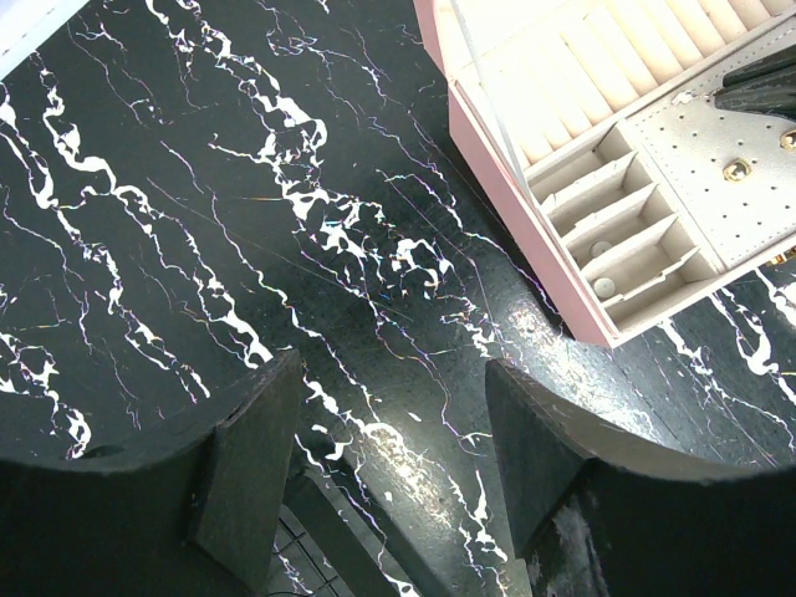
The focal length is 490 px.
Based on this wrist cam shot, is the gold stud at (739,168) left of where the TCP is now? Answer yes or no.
no
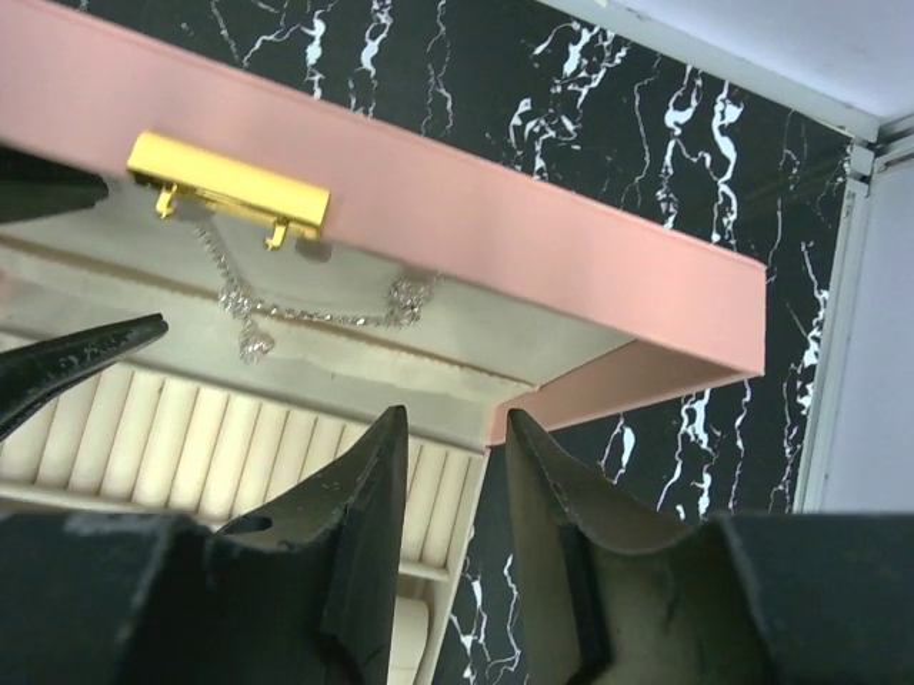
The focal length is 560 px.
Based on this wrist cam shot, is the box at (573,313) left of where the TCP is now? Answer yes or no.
no
